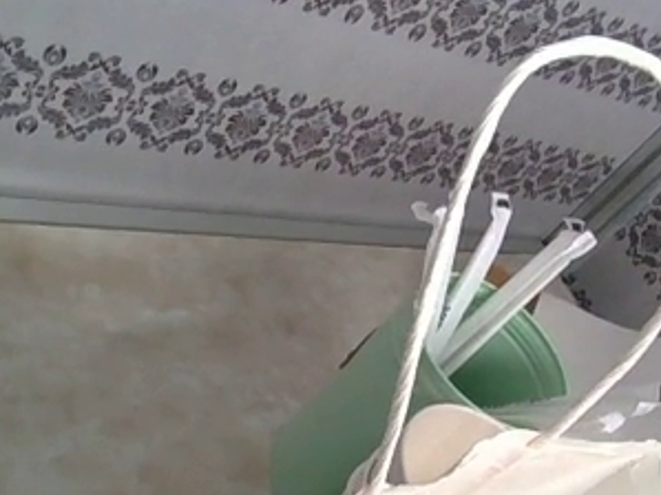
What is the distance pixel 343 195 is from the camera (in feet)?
2.462

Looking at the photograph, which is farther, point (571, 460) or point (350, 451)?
point (350, 451)

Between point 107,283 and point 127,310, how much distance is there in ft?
0.073

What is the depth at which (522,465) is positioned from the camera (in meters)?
0.260

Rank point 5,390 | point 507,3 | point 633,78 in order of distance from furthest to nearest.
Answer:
point 633,78, point 507,3, point 5,390

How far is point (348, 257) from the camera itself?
28.18 inches

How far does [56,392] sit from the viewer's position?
0.488 meters

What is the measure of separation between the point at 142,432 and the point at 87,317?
0.273ft

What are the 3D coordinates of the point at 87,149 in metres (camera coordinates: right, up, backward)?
(-0.162, 0.064, -0.593)

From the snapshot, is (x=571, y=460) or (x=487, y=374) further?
(x=487, y=374)

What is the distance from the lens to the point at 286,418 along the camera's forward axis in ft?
1.852

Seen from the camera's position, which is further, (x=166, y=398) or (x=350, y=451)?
(x=166, y=398)

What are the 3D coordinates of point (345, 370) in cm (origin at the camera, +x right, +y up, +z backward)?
(0.9, -7.1, -49.4)

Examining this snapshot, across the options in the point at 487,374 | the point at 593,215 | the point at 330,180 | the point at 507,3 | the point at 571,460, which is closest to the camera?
the point at 571,460

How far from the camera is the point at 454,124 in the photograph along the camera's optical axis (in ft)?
2.413

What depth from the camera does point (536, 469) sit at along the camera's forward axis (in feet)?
0.878

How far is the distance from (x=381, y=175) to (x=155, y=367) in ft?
0.972

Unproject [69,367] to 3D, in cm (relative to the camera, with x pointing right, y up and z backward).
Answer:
(-15.1, -7.0, -50.4)

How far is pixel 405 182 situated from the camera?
2.535 ft

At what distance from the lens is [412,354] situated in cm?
17.9

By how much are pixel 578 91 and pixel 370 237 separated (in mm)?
220

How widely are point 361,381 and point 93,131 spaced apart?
9.93 inches

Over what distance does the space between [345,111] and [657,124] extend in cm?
37.0
